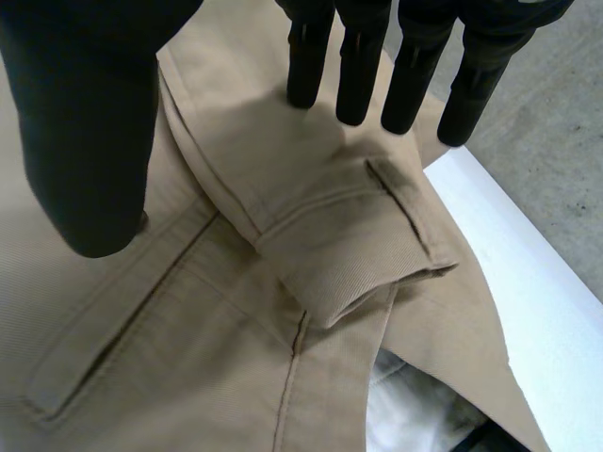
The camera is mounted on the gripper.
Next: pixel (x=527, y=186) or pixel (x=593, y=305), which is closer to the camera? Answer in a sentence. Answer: Pixel (x=593, y=305) sits closer.
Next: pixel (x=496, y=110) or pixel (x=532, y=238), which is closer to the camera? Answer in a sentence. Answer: Pixel (x=532, y=238) sits closer.
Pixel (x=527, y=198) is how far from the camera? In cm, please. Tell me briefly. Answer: 68.5 cm or so.
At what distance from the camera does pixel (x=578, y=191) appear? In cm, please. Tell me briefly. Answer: Roughly 63.3 cm.
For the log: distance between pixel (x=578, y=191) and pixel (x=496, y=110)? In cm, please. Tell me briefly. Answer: Roughly 20.5 cm in a straight line.
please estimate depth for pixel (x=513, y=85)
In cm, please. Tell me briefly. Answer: About 68.1 cm.
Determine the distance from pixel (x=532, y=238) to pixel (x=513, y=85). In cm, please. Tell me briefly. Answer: Straight line: 29.1 cm.
